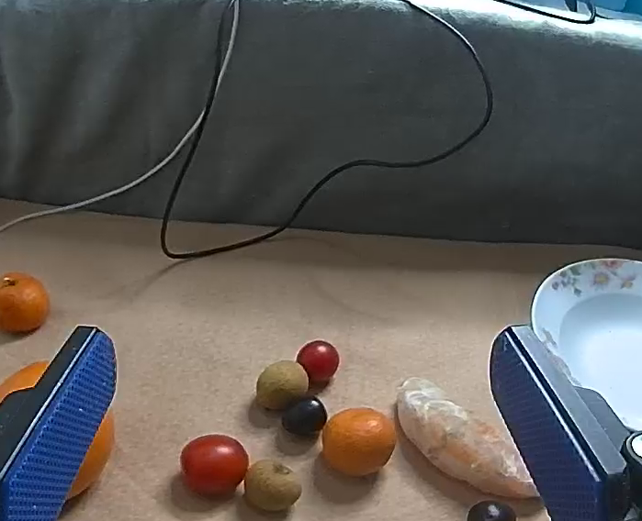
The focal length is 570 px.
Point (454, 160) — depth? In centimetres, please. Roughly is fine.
Approx. 43 centimetres.
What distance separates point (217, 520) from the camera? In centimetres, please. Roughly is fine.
Approx. 25 centimetres.
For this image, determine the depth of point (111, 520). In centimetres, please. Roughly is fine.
Approx. 24 centimetres.
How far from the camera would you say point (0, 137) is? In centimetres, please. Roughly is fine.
Approx. 41 centimetres.
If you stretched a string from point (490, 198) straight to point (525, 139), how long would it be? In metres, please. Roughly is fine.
Approx. 0.06 metres.
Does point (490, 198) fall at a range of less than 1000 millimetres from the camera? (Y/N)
Y.
